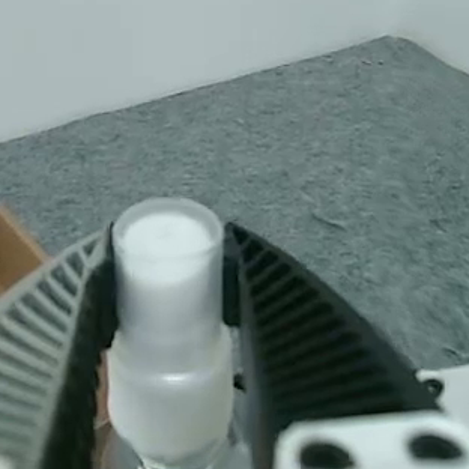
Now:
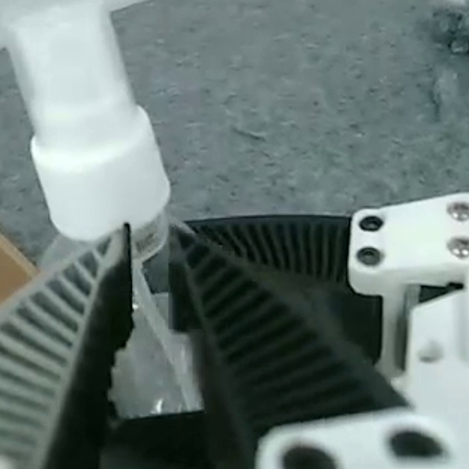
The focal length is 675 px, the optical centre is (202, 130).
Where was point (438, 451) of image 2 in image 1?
on the gripper
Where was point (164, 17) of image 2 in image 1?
[245, 97]
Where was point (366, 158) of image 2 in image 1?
[446, 256]
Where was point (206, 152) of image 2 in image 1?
[282, 235]
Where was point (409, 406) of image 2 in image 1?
on the gripper
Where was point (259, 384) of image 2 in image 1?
on the gripper
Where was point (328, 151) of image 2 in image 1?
[407, 245]
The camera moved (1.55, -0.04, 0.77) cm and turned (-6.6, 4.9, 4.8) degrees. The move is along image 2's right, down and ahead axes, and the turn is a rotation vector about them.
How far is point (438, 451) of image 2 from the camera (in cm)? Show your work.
In image 1: it moves with the camera, so can't triangulate
Depth: about 7.2 cm
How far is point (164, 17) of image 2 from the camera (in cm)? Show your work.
In image 1: (245, 97)
Lens distortion: small
Without the rotation = (245, 97) rotated by (6.6, -4.9, -4.8) degrees = (181, 17)
Parallax in x = 181 - 164 = 17 px
Pixels from centre = 181 - 202 = -21 px
Depth = (focal length * move right - pixels from centre * move ahead) / parallax = (675 * 1.55 - (-21) * 0.77) / 17 = (1046.25 - (-16.17)) / 17 = 1062.42 / 17 = 62.5 cm
